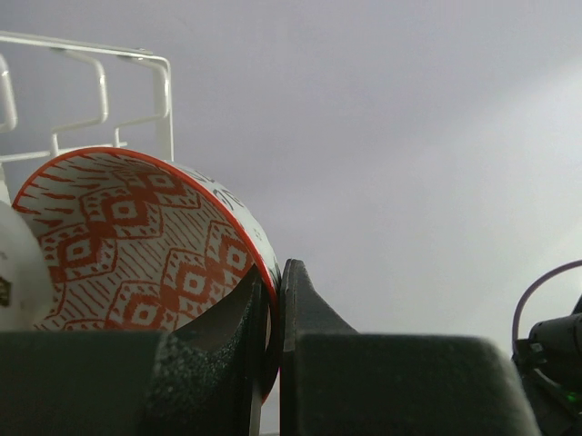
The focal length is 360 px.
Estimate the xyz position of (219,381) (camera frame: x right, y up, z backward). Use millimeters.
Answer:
(-11, -22, -50)

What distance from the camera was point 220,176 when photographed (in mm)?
499

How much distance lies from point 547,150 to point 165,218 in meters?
0.60

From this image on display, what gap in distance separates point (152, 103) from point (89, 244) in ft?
1.12

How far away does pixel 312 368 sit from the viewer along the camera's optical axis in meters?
0.03

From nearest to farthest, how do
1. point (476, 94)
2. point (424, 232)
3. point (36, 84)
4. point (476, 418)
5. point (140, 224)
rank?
point (476, 418)
point (140, 224)
point (36, 84)
point (476, 94)
point (424, 232)

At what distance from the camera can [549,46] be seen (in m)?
0.48

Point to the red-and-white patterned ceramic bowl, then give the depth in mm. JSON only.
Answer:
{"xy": [137, 246], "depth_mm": 167}

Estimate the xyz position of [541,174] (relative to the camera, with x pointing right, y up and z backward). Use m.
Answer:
(0.392, 0.076, -0.560)

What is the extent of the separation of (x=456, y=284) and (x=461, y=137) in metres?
0.26

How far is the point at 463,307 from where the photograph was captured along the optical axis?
645 mm

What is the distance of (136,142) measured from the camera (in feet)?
1.52

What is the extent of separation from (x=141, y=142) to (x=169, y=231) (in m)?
0.35

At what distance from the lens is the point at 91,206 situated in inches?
5.99

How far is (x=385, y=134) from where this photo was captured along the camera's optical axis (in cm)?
50.6

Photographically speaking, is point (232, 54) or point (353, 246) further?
point (353, 246)

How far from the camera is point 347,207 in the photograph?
542 mm

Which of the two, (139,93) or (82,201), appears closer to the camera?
(82,201)
